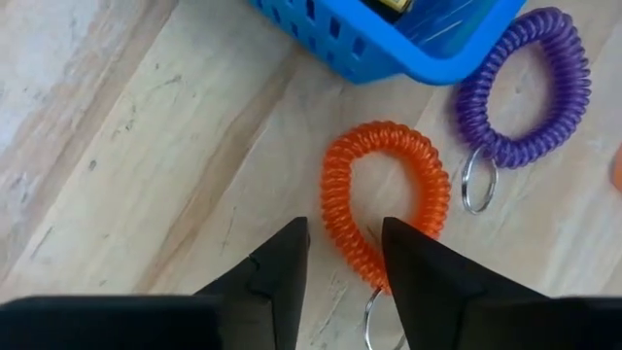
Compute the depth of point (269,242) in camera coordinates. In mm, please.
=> Estimated at 83 mm.
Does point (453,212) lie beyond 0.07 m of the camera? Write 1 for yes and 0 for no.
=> 1
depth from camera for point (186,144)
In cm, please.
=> Maybe 10.8 cm.
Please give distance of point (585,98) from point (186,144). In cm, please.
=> Best guess: 14.3 cm.
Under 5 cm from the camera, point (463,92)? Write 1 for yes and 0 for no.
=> 0
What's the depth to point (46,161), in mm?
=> 106 mm.
